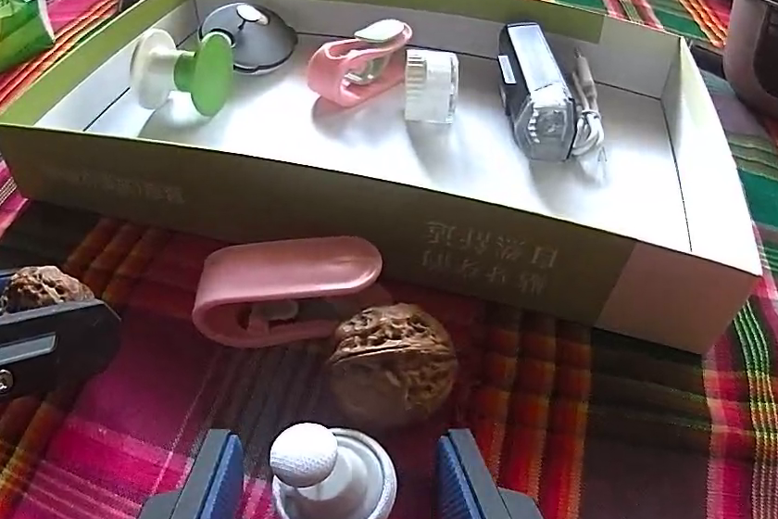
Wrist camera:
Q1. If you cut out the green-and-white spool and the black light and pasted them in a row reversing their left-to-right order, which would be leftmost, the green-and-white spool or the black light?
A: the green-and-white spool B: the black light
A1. B: the black light

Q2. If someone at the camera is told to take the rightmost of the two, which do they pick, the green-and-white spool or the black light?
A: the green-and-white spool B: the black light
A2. B: the black light

